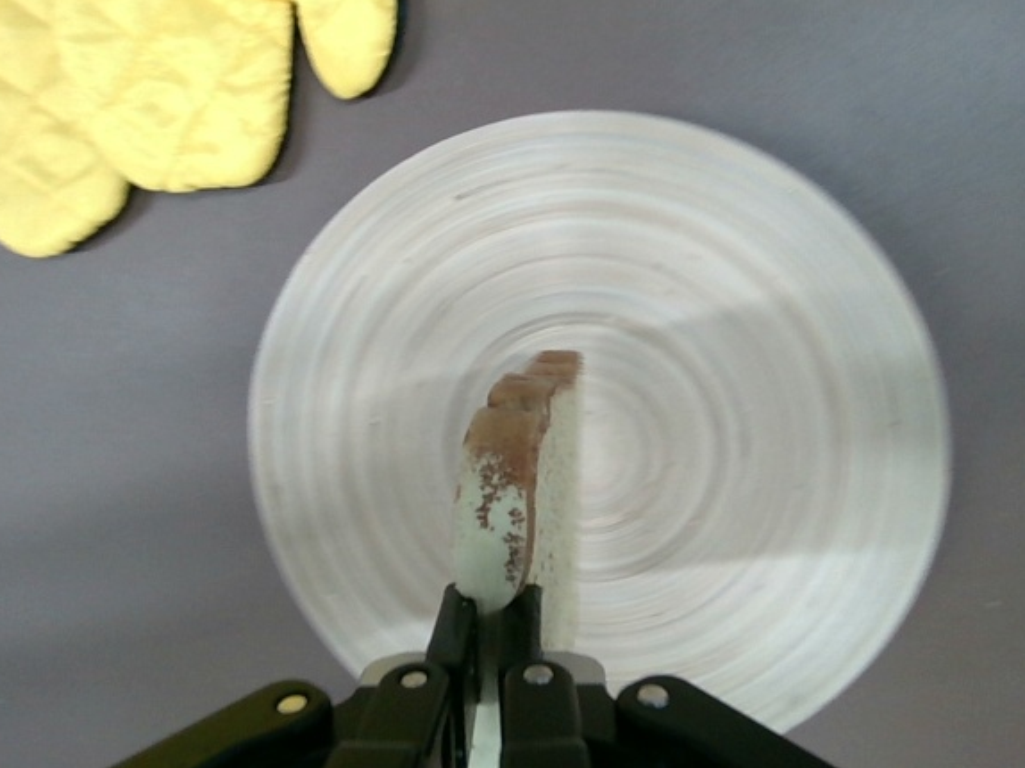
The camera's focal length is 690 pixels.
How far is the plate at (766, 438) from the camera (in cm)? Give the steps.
Physical size ≈ 29.4 cm
Edge pixels: (256, 361), (948, 454)
Apparent size = sqrt((948 - 256)^2 + (454 - 361)^2) = 698 px
Depth = focal length * physical size / apparent size = 690 * 29.4 / 698 = 29.1 cm
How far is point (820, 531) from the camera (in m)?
0.305
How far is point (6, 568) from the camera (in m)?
0.406
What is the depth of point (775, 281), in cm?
28.4
